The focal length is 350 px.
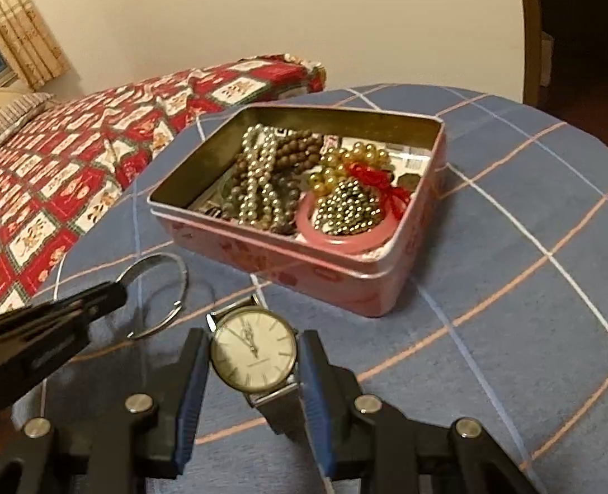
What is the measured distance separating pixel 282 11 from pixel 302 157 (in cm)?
141.8

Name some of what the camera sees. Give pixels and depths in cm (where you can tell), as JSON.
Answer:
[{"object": "bed", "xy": [46, 185], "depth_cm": 45.0}, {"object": "strap", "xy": [279, 403], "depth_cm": 11.6}, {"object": "pink tin", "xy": [315, 272], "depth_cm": 18.8}, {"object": "wristwatch", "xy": [253, 348], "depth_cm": 11.1}, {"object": "red tassel", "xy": [377, 179], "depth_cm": 22.3}, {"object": "pink bangle", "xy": [340, 243]}]

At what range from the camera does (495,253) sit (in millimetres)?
199

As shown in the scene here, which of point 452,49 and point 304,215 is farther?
point 452,49

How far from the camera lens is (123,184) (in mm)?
382

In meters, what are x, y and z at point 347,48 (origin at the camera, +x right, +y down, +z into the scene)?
(0.219, -0.855, 1.304)

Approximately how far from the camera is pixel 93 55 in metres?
1.76

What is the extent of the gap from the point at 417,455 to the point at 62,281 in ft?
1.05

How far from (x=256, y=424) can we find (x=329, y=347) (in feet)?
0.19

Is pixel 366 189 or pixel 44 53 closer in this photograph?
pixel 366 189

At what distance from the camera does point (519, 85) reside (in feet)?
3.41

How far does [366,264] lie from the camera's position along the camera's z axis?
163mm

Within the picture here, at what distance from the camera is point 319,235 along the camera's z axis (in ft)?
0.78

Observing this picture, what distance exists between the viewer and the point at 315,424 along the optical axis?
0.08 metres

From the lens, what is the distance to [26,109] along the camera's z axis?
123.7cm

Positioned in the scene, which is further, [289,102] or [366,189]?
[289,102]

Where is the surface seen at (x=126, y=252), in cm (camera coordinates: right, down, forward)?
(-15.9, 0.5, 27.9)

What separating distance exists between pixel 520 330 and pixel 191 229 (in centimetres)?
22.4
